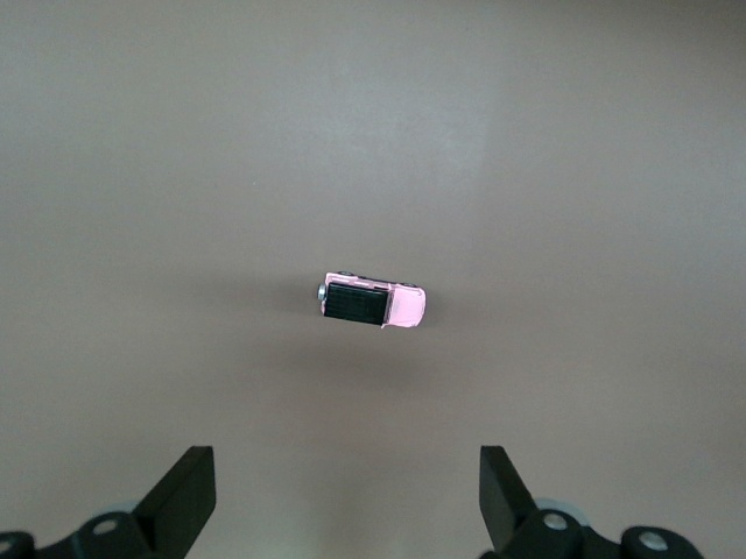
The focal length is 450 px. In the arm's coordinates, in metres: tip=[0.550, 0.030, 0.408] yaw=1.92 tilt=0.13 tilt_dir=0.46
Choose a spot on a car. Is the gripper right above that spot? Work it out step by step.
Car: at (353, 297)
Spot straight below the gripper: (363, 263)
Gap right in the image: about -0.012 m
Gap up in the image: about -0.031 m
Image right, in the arm's axes = (cos(yaw), sin(yaw)) = (cos(1.92), sin(1.92)) = (-0.342, 0.940)
Image up, in the arm's axes = (-sin(yaw), cos(yaw)) = (-0.940, -0.342)
Move = gap right * image right + gap up * image up = -0.012 * (-0.342, 0.940) + (-0.031) * (-0.940, -0.342) = (0.033, -0.001) m
New position = tip + move = (0.550, 0.030) + (0.033, -0.001) = (0.583, 0.029) m
Length of the move = sqrt(0.033^2 + (-0.001)^2) = 0.033 m
Lined up (within 0.02 m)? 0.033 >= 0.02, so no
